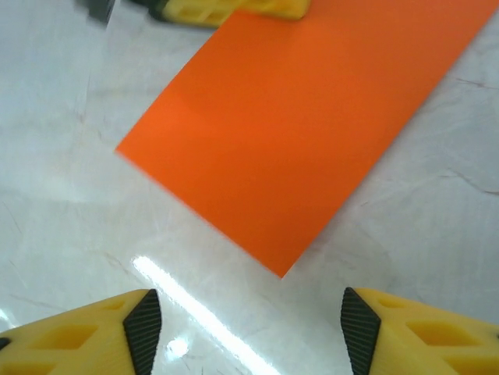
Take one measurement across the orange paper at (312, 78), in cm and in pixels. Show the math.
Physical span ≈ 9.4 cm
Edges: (233, 15), (391, 141)
Span in pixels = sqrt((391 - 233)^2 + (141 - 15)^2) = 202 px
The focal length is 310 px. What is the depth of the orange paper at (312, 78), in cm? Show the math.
Distance = focal length * physical span / span in pixels = 310 * 9.4 / 202 = 14.4 cm
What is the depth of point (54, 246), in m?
0.198
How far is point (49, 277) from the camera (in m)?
0.195
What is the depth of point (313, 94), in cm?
14.3
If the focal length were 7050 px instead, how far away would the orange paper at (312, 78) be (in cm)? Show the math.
Distance = focal length * physical span / span in pixels = 7050 * 9.4 / 202 = 328.1 cm
